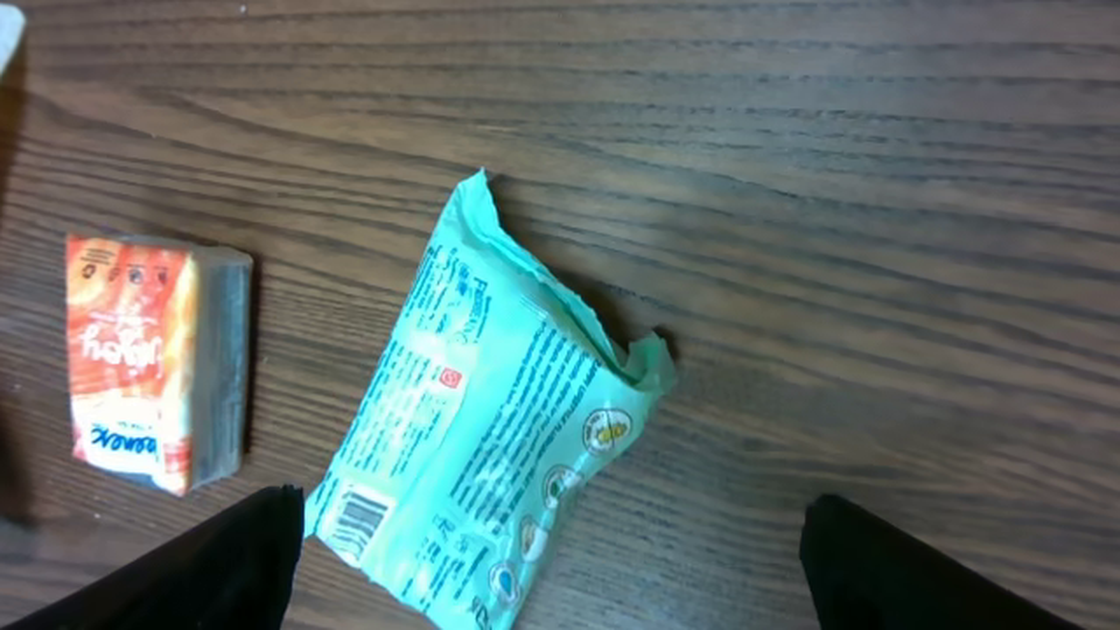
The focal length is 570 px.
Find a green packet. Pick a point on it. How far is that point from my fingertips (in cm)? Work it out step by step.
Where the fingertips would meet: at (554, 521), depth ~ 9.5 cm
Green packet: at (511, 401), depth ~ 14.0 cm
Ahead = object depth - fingertip depth = 14.0 - 9.5 = 4.5 cm
Right of the fingertips ~ -1.0 cm
Down from the fingertips ~ -1.3 cm
Straight-line distance = sqrt(ahead**2 + right**2 + down**2) = sqrt(4.5**2 + (-1.0)**2 + (-1.3)**2) = 4.8 cm
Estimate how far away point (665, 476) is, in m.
0.161
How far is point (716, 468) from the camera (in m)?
0.157
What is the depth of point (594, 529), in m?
0.168
